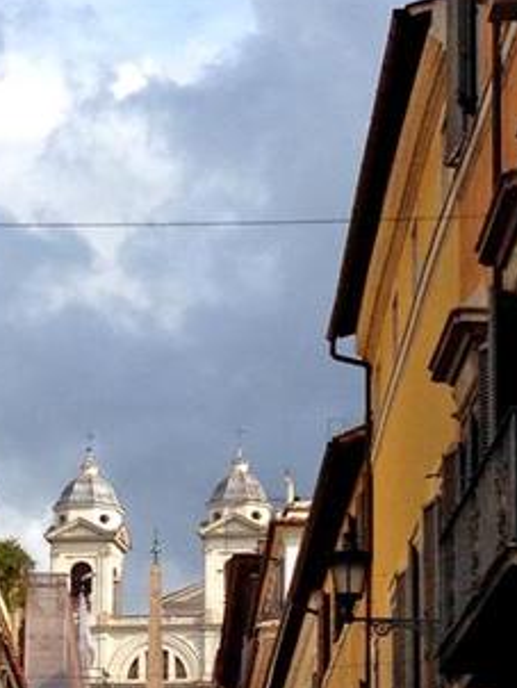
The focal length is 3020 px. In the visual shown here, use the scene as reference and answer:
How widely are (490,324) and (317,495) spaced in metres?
23.3

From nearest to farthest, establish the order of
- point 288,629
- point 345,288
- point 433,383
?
point 433,383
point 345,288
point 288,629

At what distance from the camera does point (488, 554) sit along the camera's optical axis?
19.4 metres

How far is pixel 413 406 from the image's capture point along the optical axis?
3291cm

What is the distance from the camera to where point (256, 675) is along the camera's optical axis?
73.7 meters

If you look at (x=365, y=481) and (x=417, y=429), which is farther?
(x=365, y=481)

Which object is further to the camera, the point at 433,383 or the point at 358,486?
the point at 358,486

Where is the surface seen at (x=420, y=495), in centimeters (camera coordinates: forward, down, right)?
(3142, 157, 168)

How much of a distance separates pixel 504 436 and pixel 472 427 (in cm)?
589

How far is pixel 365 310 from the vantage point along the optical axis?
39972 millimetres

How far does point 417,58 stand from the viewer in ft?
99.9

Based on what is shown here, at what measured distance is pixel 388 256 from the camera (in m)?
36.3

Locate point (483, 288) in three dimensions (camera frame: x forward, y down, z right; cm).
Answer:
(2352, -43, 175)

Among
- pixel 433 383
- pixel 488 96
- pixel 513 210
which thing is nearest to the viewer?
pixel 513 210

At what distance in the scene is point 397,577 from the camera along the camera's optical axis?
1344 inches

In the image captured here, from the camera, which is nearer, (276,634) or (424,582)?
(424,582)

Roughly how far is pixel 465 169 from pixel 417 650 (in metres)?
6.35

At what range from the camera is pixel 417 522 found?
31.6m

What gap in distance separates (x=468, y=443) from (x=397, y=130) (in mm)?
8758

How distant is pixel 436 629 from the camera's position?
26.7 meters

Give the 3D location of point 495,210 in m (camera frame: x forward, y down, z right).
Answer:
(20.65, -0.91, 1.62)

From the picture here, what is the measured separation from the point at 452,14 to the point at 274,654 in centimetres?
3690

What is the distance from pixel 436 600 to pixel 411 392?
747 centimetres
